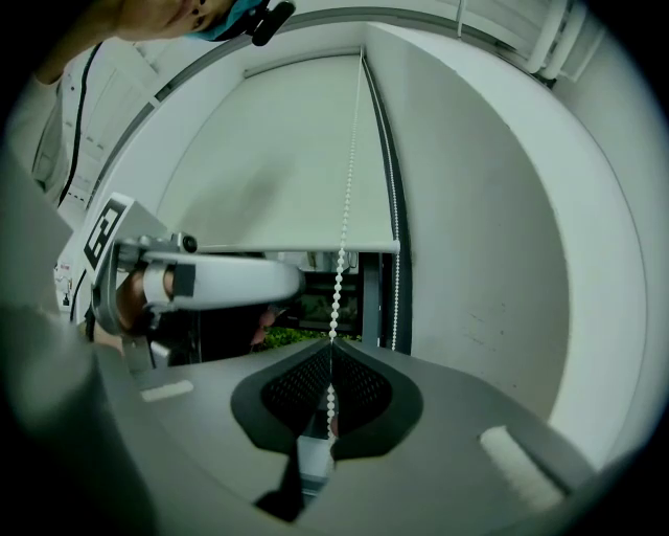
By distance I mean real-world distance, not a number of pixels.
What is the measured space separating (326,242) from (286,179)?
0.154 meters

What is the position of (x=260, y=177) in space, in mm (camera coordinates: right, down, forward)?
(-152, -177, 280)

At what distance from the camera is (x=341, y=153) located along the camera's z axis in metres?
0.285

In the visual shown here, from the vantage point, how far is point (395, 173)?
0.292 m

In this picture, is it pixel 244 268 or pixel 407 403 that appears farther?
pixel 244 268

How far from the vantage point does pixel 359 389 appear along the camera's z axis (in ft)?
0.238

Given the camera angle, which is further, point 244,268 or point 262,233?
point 262,233

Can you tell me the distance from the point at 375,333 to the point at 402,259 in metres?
0.143

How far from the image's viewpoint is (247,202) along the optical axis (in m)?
0.267

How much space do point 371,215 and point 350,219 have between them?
0.036m

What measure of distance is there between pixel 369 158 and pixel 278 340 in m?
0.810

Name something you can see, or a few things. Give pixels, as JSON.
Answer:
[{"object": "bead chain", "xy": [343, 232]}]

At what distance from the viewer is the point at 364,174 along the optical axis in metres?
0.272

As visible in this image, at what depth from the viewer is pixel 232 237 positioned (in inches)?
9.89

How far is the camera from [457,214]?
0.406 ft

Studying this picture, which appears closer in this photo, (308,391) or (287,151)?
(308,391)

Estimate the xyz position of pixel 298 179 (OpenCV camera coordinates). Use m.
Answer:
(-0.070, -0.161, 0.273)

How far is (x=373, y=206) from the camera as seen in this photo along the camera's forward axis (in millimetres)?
257
